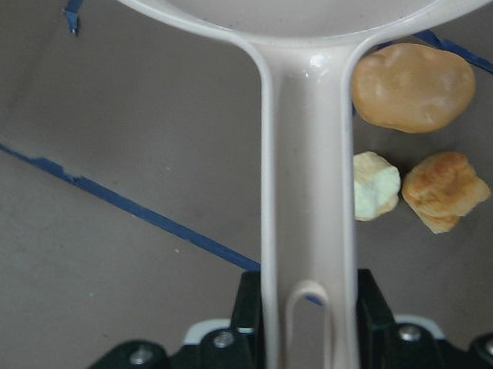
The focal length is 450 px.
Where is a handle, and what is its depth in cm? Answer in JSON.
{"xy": [309, 247], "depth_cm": 14.6}
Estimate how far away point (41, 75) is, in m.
0.372
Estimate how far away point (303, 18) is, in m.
0.213
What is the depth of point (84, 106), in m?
0.373
